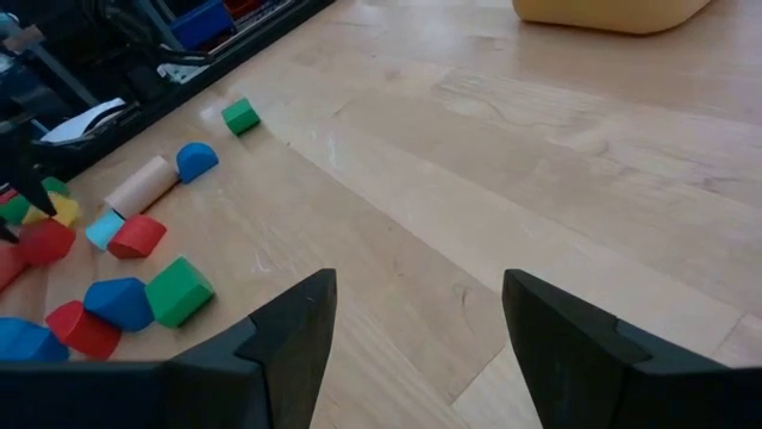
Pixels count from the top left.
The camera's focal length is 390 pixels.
jaw alignment to the red block @ x=80, y=329 (cm; positive means left and down): +19, +9
end effector aim correction toward the green cube @ x=179, y=292 (cm; positive means left and down): +13, +6
approach-axis distance from the fingertips to the red block @ x=80, y=329 (cm): 9
